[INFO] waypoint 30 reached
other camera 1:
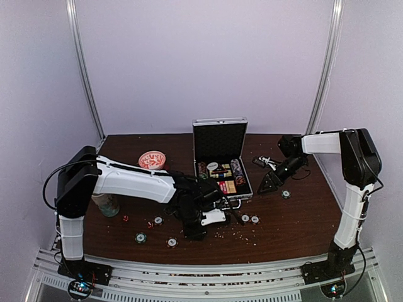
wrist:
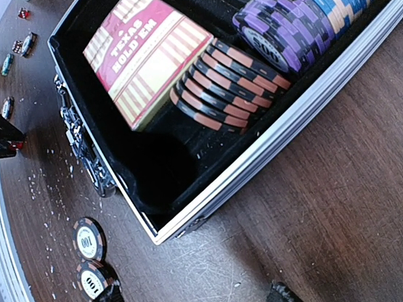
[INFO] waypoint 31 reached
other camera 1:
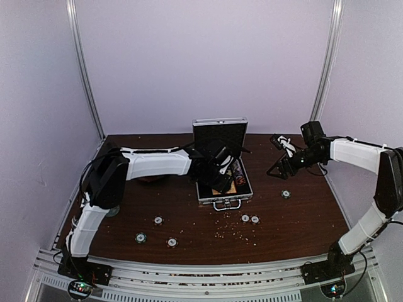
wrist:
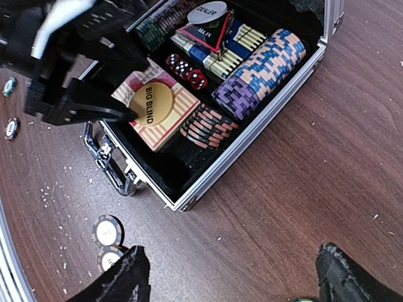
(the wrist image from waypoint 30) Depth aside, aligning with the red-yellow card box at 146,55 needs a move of 2.7 centimetres left and 9.3 centimetres up.
